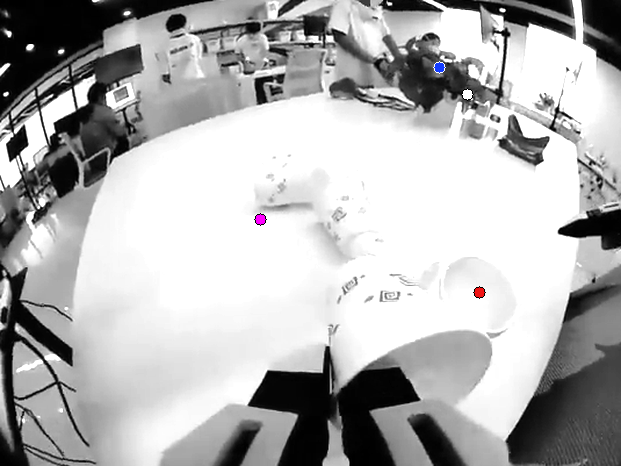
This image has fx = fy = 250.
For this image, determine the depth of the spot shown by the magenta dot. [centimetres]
37.7cm
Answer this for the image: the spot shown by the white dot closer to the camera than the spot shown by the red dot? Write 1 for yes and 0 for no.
0
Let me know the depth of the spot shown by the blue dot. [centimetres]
54.9cm
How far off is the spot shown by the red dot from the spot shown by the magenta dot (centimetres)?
31.1cm
